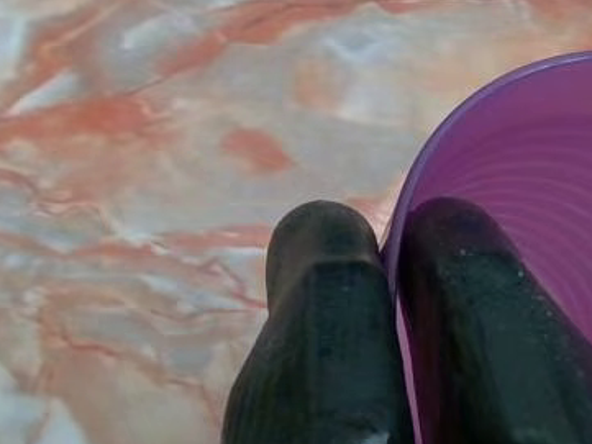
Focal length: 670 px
> I want to know how far the spot at (105, 395) is from the camera.
A) 10 cm B) 5 cm C) 19 cm
C)
> Relative to the camera, is the spot at (204, 359) nearer than the spot at (259, 205)?
A) Yes B) No
A)
> depth check: the spot at (296, 194) vs the spot at (54, 349), which is farther
A) the spot at (54, 349) B) the spot at (296, 194)
B)
> Find the distance between the spot at (578, 30) and the camera.
A) 21 cm B) 14 cm C) 33 cm
C)
> camera to the spot at (38, 331) distance pls
A) 11 cm B) 19 cm
B)
> Say how far the spot at (38, 331) is from the spot at (296, 194).
A) 28 cm B) 10 cm C) 17 cm D) 6 cm
B)
